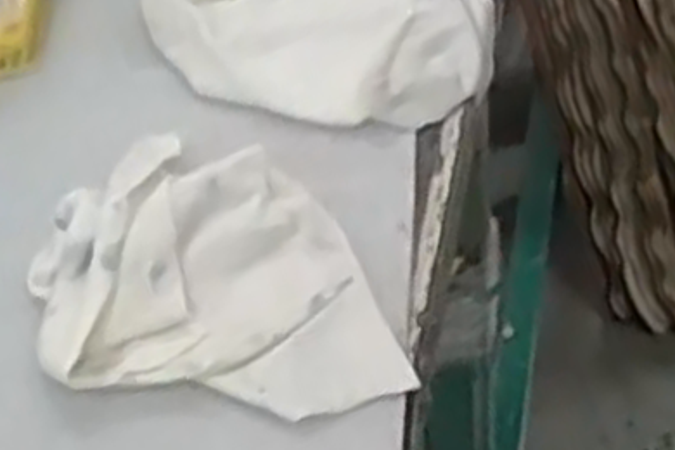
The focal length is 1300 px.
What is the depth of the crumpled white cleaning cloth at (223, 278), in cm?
45.8
